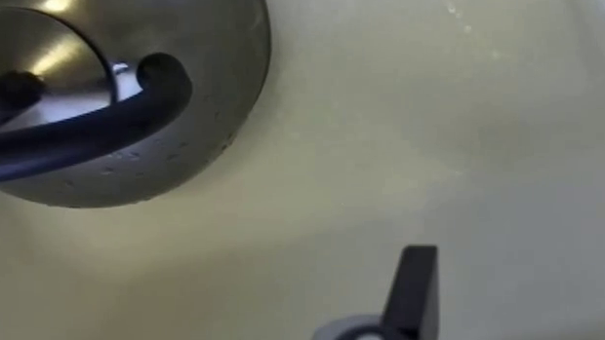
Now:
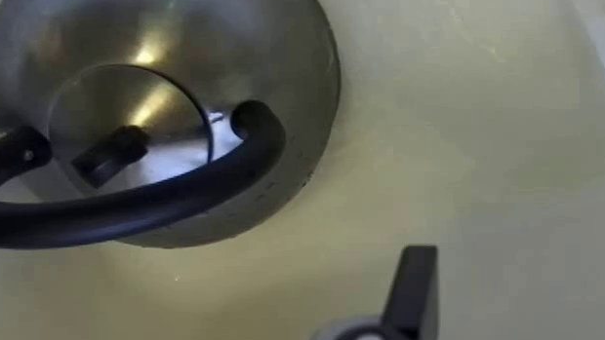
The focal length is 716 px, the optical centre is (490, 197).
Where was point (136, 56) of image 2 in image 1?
[36, 1]
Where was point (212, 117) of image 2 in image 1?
[116, 68]
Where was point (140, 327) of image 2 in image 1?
[53, 292]
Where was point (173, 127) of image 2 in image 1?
[72, 76]
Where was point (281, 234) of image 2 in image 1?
[208, 201]
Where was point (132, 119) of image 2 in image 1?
[27, 65]
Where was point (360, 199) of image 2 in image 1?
[291, 168]
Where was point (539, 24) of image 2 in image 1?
out of view
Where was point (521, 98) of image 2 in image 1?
[459, 70]
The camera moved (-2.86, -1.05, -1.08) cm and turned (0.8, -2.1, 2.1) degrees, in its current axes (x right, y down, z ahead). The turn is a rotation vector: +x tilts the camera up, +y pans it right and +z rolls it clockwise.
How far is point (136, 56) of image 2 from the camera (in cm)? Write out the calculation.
Match in image 1: (36, 1)
Lens distortion: small
Without the rotation = (36, 1) rotated by (-0.8, 2.1, -2.1) degrees = (67, 32)
Parallax in x = 67 - 136 = -69 px
Pixels from centre = 67 - 490 = -423 px
Depth = (focal length * move right - pixels from centre * move ahead) / parallax = (716 * (-2.86) - (-423) * (-1.08)) / (-69) = (-2047.76 - 456.84) / (-69) = -2504.6 / (-69) = 36.3 cm
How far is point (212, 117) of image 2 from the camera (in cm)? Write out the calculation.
Match in image 1: (116, 68)
Lens distortion: small
Without the rotation = (116, 68) rotated by (-0.8, 2.1, -2.1) degrees = (145, 94)
Parallax in x = 145 - 212 = -67 px
Pixels from centre = 145 - 490 = -345 px
Depth = (focal length * move right - pixels from centre * move ahead) / parallax = (716 * (-2.86) - (-345) * (-1.08)) / (-67) = (-2047.76 - 372.6) / (-67) = -2420.36 / (-67) = 36.1 cm
